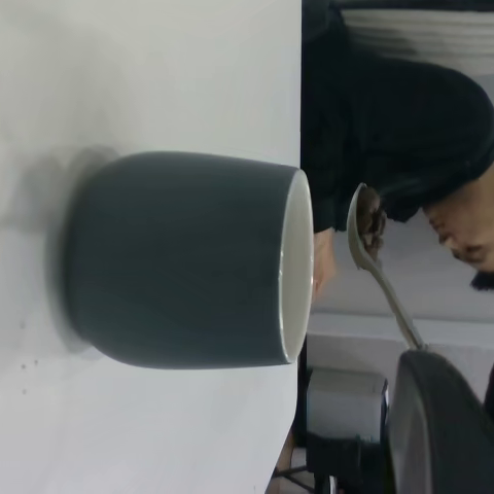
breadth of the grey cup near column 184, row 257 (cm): 10.8
